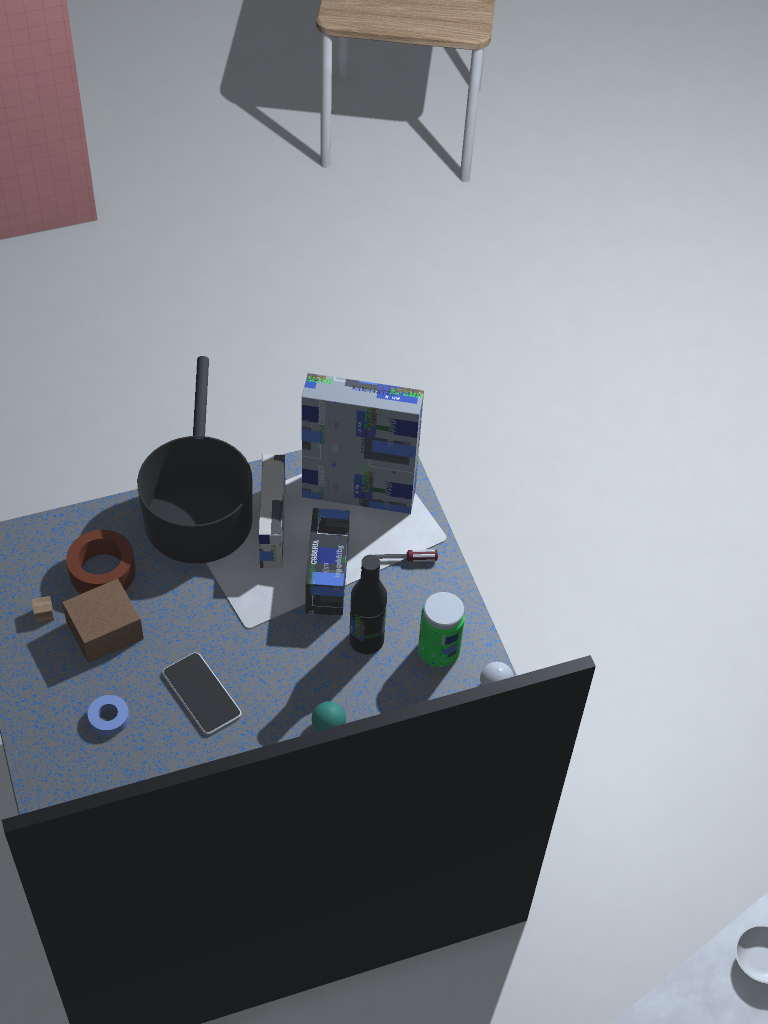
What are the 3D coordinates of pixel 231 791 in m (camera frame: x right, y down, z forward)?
(-0.217, 0.398, 2.311)

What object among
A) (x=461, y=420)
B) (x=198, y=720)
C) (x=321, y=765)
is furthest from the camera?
(x=461, y=420)

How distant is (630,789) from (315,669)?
889 millimetres

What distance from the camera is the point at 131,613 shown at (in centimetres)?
272.2

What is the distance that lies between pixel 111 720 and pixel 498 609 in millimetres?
1152

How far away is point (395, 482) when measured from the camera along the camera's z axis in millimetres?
2878

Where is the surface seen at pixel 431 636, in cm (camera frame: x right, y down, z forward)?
(7.8, 20.6, 268.2)

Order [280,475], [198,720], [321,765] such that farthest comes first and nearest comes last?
[280,475] > [198,720] > [321,765]

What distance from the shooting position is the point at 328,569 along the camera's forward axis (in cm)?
275.4

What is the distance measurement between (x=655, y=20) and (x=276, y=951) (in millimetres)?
3162

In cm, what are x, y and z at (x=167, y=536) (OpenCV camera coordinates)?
(-37.5, 4.2, 281.2)

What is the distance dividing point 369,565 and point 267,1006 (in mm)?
951

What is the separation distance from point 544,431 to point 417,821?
147.9cm

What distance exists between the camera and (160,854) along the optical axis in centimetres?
239.3

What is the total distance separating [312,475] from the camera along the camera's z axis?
114.24 inches

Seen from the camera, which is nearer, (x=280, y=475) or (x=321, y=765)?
(x=321, y=765)

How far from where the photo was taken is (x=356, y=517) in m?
2.936

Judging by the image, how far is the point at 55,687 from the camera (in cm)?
270.5

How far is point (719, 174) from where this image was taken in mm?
4440

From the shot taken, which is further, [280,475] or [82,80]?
[82,80]

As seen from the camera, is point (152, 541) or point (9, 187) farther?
point (9, 187)

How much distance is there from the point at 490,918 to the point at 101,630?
948 millimetres

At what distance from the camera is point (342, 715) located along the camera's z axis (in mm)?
2641
